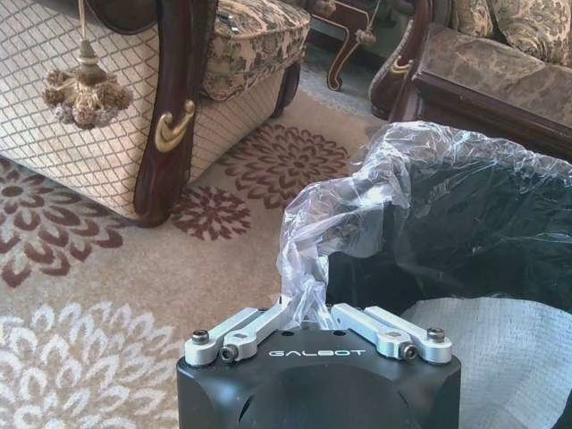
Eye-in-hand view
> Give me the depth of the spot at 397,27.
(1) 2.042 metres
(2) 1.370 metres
(1) 2.042 metres
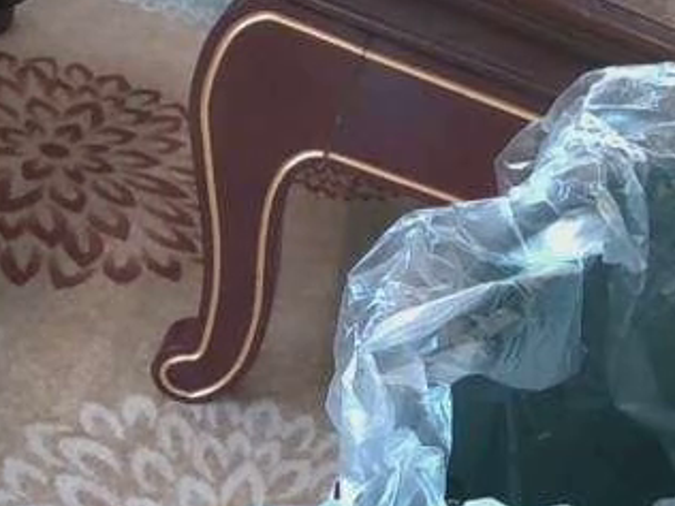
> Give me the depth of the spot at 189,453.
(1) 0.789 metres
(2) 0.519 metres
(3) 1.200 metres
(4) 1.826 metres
(1) 0.789 metres
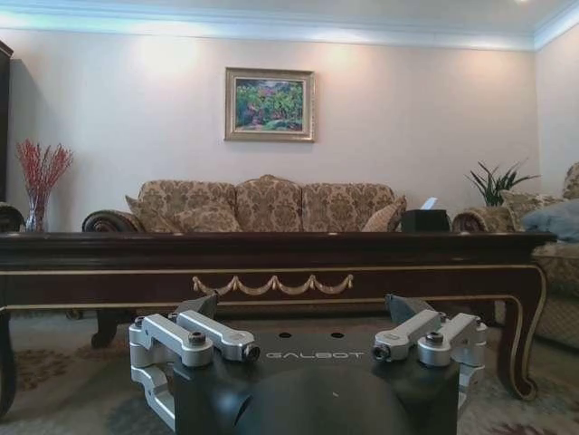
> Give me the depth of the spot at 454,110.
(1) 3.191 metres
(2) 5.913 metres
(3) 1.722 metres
(1) 3.191 metres
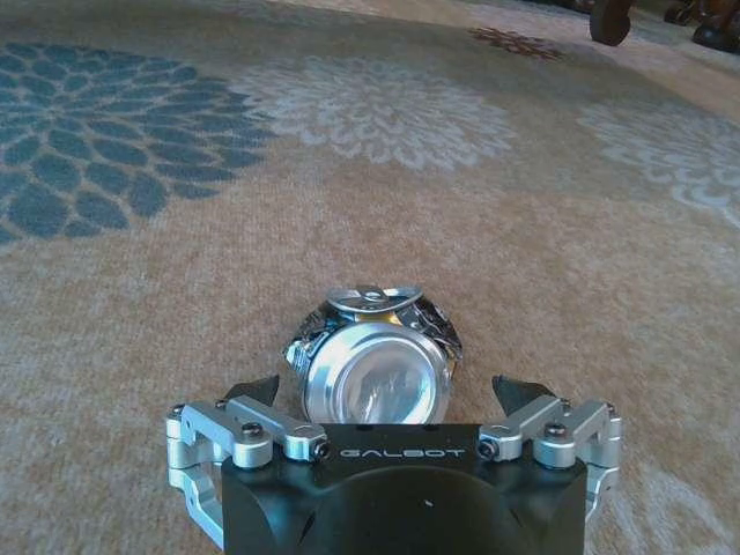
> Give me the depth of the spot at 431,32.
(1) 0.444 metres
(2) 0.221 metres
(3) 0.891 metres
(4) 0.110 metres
(3) 0.891 metres
